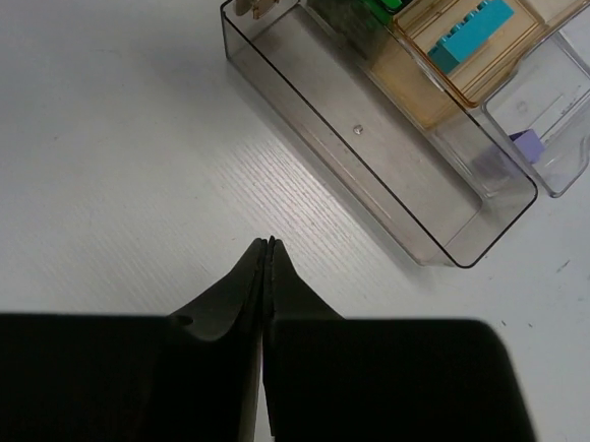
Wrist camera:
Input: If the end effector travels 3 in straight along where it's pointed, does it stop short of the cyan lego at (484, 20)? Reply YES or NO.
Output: YES.
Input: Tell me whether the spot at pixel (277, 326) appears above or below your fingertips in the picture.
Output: Below.
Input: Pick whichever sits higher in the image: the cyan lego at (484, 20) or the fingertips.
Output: The cyan lego at (484, 20).
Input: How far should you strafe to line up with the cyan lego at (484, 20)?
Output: 15.5 cm to the right.
